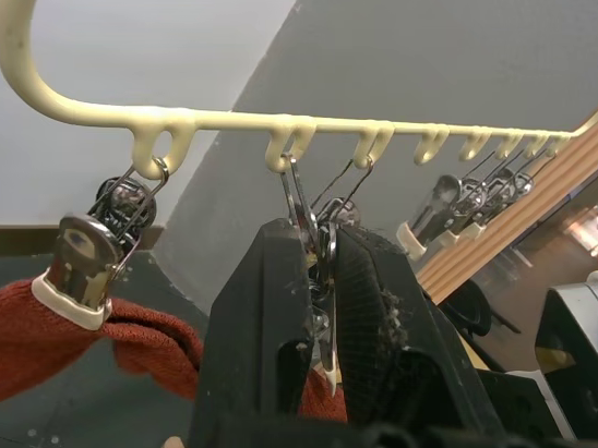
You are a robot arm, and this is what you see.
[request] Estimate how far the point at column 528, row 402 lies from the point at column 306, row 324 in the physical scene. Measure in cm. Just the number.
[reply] 12.4
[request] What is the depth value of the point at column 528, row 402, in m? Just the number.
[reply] 0.150
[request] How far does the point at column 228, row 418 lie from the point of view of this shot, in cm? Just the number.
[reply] 5.0
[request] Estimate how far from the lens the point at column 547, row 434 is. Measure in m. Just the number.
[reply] 0.146
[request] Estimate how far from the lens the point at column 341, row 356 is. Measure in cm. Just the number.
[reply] 8.5
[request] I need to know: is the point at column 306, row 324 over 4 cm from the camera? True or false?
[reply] true
